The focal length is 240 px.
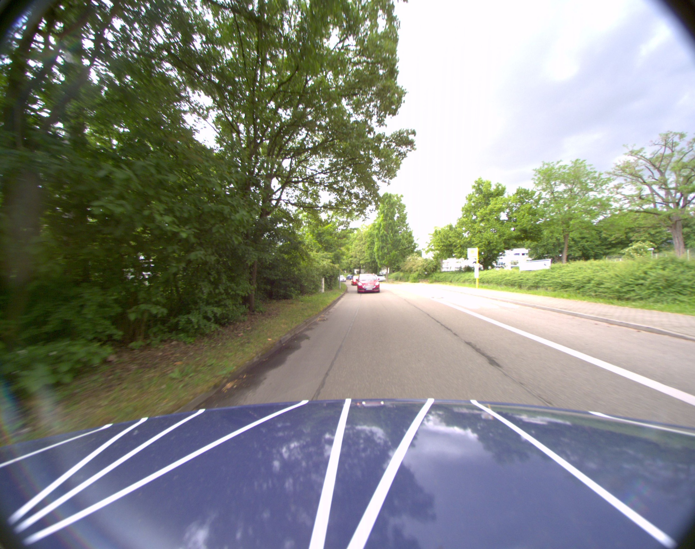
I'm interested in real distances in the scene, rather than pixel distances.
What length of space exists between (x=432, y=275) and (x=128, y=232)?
105ft

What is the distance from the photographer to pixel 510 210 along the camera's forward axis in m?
26.6

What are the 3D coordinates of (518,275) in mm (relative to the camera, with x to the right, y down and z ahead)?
(12008, -118, 17220)

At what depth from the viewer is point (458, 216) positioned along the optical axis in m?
29.4

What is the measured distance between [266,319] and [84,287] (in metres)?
4.37

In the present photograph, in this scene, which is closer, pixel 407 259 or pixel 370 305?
pixel 370 305

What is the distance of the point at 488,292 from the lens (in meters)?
17.0

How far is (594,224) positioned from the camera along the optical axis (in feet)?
81.8

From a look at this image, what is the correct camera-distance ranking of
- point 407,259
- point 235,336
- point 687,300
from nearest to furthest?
1. point 235,336
2. point 687,300
3. point 407,259

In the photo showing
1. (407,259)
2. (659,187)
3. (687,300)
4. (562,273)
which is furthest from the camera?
(407,259)

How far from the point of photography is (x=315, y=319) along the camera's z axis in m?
8.60

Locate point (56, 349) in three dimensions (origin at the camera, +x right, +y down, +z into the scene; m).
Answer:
(-4.60, 1.14, 3.84)

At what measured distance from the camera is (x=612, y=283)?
10.2 m

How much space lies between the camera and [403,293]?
1920cm

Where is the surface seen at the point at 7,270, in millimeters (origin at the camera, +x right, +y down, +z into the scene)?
(-4065, -78, 2909)

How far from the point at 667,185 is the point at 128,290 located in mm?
42838

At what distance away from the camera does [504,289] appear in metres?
17.5

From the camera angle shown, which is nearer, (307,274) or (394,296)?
(307,274)

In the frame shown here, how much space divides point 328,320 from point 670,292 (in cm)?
1196

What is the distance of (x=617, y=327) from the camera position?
258 inches

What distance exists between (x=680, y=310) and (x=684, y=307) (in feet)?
1.54

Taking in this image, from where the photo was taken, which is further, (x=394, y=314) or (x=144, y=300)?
(x=394, y=314)

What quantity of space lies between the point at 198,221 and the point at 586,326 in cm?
1002
